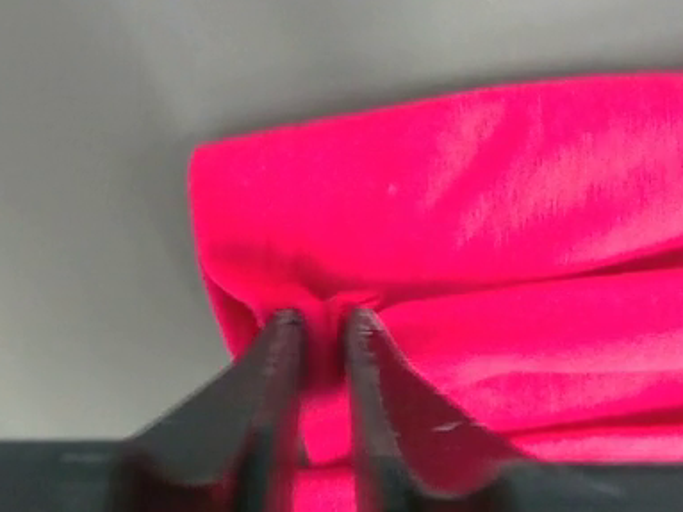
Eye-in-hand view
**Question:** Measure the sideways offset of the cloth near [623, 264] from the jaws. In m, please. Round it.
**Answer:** 0.06 m right

